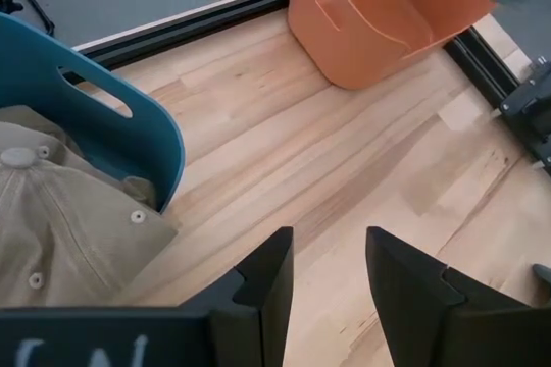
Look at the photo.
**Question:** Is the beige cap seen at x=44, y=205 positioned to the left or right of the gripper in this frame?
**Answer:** Should be left.

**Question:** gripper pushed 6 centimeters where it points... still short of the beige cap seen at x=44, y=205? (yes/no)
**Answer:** yes

